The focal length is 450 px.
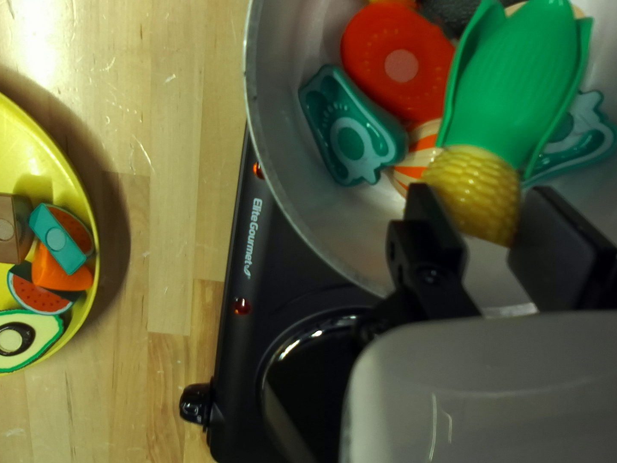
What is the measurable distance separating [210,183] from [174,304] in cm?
10.8

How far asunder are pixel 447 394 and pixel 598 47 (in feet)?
0.734

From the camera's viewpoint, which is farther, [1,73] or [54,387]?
[54,387]

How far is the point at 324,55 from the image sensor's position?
0.213 metres

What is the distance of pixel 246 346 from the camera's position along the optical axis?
1.038 feet

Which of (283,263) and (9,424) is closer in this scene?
(283,263)

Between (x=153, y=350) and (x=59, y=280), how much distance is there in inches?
4.05

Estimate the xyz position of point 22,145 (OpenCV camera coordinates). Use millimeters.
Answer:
(-203, -61, 315)

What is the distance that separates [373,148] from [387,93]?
2.6cm

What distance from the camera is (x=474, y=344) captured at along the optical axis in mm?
74

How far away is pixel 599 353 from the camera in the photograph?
0.239 ft

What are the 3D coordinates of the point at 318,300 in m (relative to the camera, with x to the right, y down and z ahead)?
(0.006, 0.046, 0.301)

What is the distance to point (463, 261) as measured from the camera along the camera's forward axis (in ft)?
0.391

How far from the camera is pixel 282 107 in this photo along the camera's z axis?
0.621 ft

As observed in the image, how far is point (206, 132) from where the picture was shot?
12.60 inches

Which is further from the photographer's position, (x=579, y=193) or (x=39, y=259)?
(x=39, y=259)

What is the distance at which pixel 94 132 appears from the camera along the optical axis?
0.317 m
